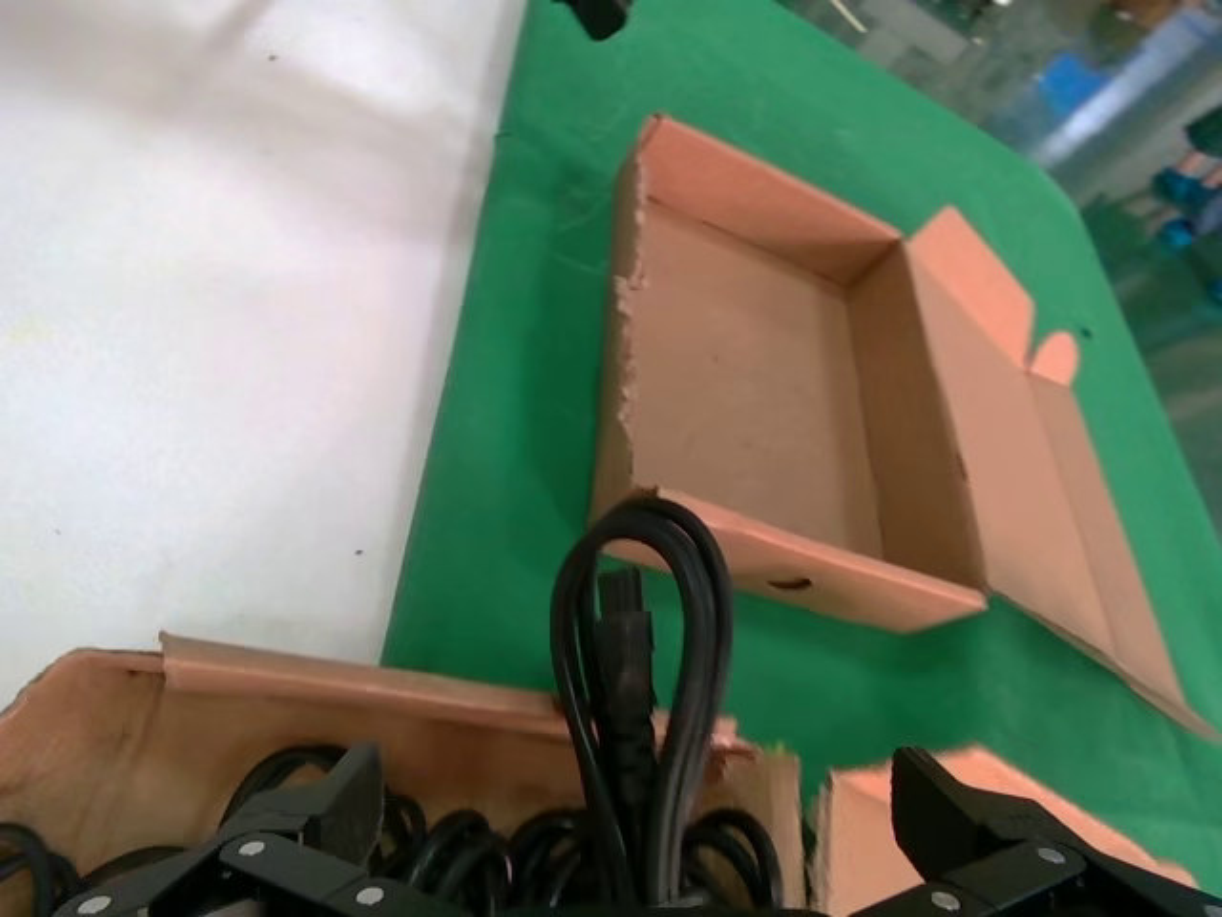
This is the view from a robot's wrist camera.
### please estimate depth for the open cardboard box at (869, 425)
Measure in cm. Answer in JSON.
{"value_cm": 43.0}

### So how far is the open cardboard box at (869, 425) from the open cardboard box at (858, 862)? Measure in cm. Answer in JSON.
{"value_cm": 24.0}

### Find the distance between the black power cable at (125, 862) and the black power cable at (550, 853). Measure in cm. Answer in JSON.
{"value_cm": 11.8}

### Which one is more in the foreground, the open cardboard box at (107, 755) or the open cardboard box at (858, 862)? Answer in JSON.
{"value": "open cardboard box at (107, 755)"}

